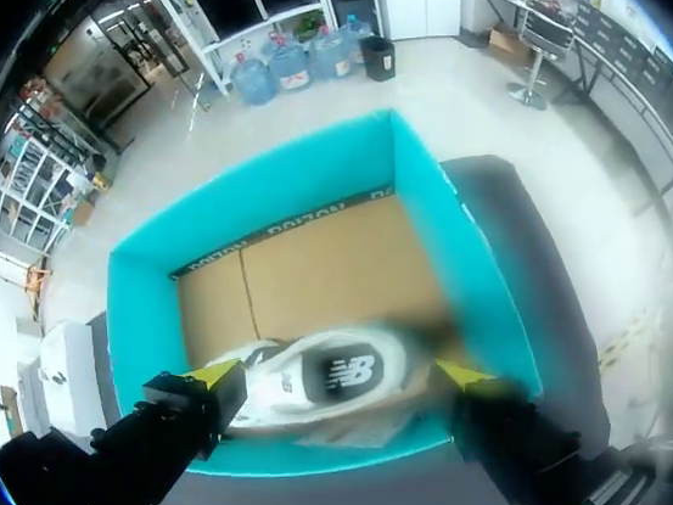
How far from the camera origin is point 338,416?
26.5cm

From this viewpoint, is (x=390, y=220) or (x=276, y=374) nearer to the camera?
(x=276, y=374)

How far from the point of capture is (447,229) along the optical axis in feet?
0.730

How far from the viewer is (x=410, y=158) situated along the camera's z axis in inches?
9.49

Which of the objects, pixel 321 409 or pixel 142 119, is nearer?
pixel 321 409

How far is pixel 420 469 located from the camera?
0.226 metres

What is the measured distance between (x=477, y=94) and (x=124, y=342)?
2161 millimetres

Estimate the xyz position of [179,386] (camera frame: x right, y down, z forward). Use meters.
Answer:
(-0.053, 0.043, 0.065)

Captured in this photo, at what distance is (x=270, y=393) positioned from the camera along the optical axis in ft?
0.687

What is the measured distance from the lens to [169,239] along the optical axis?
293mm

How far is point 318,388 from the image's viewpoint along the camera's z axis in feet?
0.708

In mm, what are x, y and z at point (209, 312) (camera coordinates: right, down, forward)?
(-195, 89, 354)

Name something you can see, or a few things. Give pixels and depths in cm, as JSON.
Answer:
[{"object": "shoe", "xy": [325, 396], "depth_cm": 21.5}, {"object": "box wall", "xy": [264, 195], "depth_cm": 28.8}]

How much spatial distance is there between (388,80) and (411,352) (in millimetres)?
1942

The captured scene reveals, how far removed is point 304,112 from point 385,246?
164.0cm

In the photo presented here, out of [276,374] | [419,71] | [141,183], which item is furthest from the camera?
[141,183]

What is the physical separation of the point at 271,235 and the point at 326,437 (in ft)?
0.915

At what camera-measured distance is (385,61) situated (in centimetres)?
143.8
